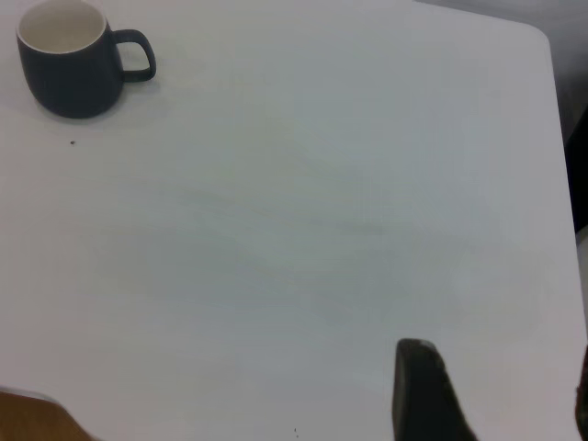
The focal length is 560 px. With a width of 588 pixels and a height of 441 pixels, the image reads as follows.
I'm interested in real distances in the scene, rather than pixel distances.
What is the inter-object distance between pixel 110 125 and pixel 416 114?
1.057 feet

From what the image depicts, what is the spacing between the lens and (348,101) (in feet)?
2.009

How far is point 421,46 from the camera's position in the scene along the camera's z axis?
666mm

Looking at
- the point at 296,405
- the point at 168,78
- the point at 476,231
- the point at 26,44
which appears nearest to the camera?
the point at 296,405

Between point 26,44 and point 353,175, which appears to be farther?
point 353,175

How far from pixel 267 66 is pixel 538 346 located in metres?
0.396

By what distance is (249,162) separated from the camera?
55.8 centimetres

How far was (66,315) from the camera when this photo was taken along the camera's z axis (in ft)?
1.519

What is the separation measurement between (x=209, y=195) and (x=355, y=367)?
20.9cm

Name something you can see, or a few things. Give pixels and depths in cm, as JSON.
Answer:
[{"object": "grey cup", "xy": [69, 60], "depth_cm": 49.9}]

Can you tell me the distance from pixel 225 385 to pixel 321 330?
92 mm

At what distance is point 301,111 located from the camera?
1.963ft

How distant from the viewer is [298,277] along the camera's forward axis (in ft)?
1.643

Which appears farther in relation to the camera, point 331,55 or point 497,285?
point 331,55

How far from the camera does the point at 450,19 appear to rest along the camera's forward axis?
69.5 cm

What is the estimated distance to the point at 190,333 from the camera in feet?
1.528

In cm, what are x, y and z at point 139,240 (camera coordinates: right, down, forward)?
(-13.5, 1.4, 50.4)

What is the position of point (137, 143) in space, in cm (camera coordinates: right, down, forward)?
(-15.0, -8.1, 55.6)
